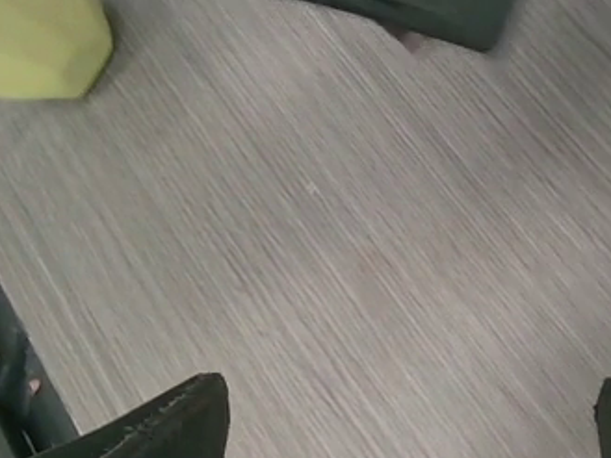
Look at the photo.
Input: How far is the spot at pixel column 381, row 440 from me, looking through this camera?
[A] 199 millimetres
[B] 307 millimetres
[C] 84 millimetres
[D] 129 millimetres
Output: [B]
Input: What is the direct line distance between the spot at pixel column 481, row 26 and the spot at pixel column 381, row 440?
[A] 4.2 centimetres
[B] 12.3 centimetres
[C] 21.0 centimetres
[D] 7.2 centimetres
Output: [C]
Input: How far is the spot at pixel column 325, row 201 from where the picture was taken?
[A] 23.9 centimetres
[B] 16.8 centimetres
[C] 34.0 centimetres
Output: [C]
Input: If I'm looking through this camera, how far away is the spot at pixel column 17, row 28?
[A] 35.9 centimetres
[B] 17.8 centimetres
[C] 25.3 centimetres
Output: [A]
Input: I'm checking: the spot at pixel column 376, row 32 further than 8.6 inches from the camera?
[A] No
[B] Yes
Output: [B]
